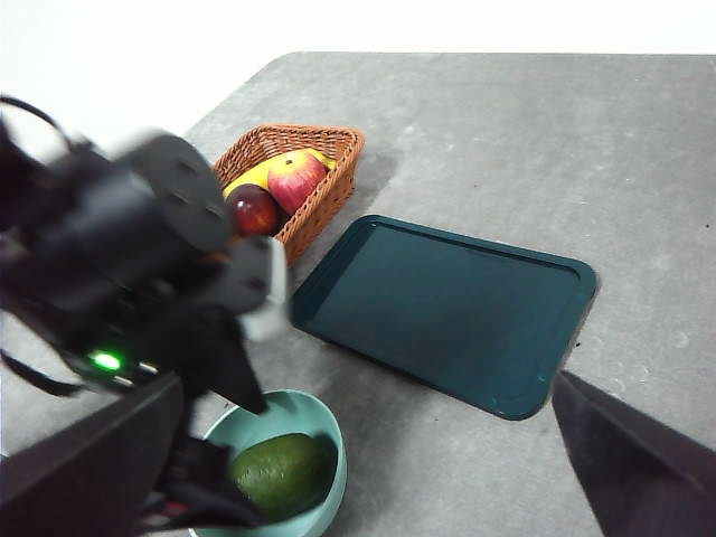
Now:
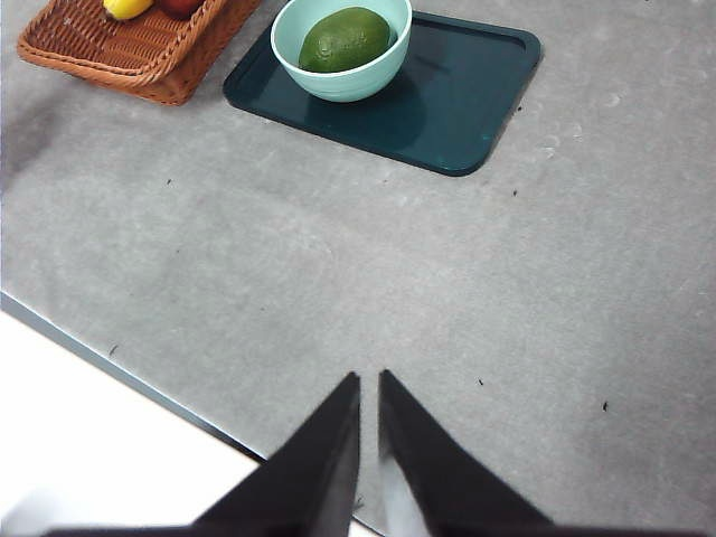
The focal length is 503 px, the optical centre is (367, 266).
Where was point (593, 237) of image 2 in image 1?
hidden
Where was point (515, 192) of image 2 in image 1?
hidden
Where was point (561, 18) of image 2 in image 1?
[616, 245]
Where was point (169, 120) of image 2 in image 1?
hidden
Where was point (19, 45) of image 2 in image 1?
hidden
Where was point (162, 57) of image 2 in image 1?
hidden
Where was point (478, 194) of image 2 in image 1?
[537, 444]
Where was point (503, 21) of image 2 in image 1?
[556, 248]
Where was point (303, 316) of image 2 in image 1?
out of view
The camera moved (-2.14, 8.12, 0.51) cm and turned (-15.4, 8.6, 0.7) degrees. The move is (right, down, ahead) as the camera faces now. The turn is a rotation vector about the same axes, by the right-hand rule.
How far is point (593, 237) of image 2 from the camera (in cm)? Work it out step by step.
Same point in image 1: hidden, so can't triangulate
Estimated depth ≈ 36.4 cm
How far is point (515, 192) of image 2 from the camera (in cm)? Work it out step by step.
Same point in image 1: hidden, so can't triangulate
Estimated depth ≈ 39.2 cm
